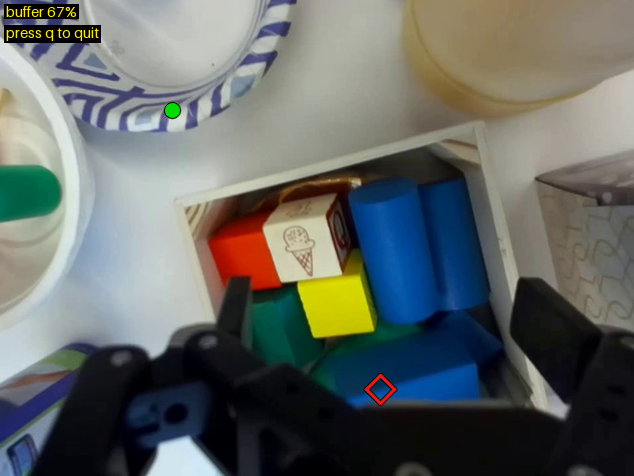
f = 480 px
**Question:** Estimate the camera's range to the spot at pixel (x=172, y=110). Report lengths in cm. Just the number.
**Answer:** 23

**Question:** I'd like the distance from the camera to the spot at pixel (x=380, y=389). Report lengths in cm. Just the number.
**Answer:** 20

